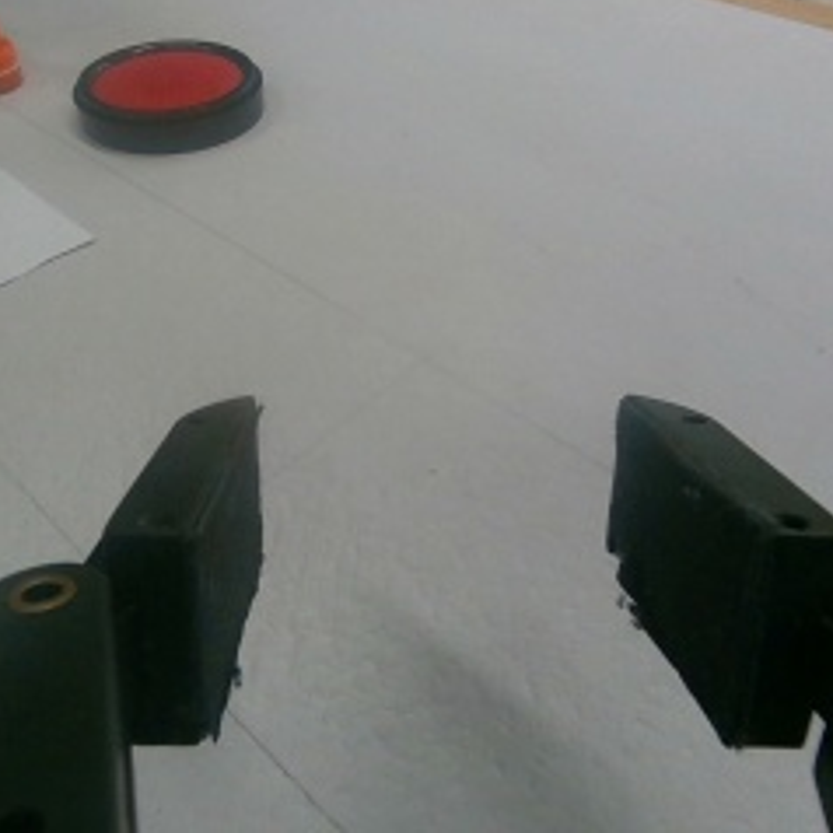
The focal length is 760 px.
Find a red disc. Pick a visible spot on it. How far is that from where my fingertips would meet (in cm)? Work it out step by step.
Where the fingertips would meet: pixel (430, 456), depth ≈ 11.2 cm
Red disc: pixel (166, 82), depth ≈ 28.0 cm
Ahead = object depth − fingertip depth = 28.0 − 11.2 = 16.8 cm
Right of the fingertips ≈ -8.4 cm
Down from the fingertips ≈ -12.8 cm
Straight-line distance = √(ahead² + right² + down²) = √(16.8² + (-8.4)² + (-12.8)²) = 22.7 cm
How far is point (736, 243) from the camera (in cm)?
23.0
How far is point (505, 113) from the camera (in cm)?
28.8
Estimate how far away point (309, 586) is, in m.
0.149
